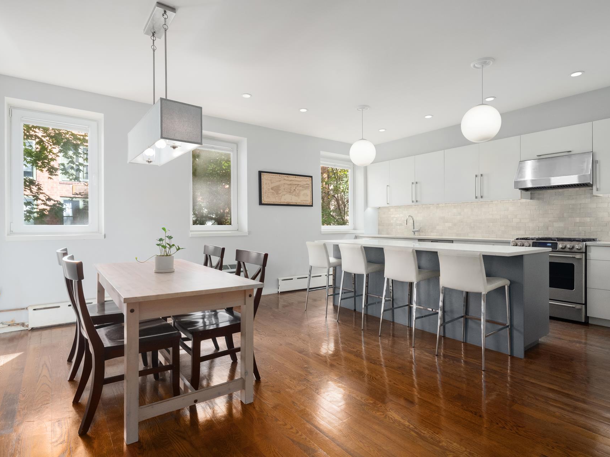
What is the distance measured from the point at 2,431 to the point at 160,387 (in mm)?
800

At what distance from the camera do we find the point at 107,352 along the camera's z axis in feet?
6.40

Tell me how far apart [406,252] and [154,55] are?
2876 mm

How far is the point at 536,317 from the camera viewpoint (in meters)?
3.00

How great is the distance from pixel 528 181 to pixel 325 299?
3.13 metres

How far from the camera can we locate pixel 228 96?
4.26 metres

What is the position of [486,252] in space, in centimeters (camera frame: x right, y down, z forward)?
(148, 19, 282)

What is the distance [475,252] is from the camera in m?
2.76

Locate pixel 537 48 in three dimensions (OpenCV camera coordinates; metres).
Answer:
(2.04, -1.58, 3.01)

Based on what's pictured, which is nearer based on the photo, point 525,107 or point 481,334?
point 481,334

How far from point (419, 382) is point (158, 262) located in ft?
6.68

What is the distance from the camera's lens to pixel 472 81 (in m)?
3.75

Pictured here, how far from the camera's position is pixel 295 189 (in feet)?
19.2

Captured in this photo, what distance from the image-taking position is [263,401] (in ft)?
7.23

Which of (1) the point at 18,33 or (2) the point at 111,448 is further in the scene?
(1) the point at 18,33

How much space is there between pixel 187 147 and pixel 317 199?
3815 millimetres

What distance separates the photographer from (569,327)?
144 inches

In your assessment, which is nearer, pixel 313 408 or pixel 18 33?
pixel 313 408

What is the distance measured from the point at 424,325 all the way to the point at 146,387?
2588 mm

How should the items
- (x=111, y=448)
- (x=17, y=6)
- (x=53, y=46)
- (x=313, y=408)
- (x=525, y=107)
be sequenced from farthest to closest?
(x=525, y=107) → (x=53, y=46) → (x=17, y=6) → (x=313, y=408) → (x=111, y=448)

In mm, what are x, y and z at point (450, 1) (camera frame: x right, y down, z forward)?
(1012, -1584, 2412)

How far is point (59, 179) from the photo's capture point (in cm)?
410

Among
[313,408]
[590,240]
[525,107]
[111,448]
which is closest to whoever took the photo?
[111,448]
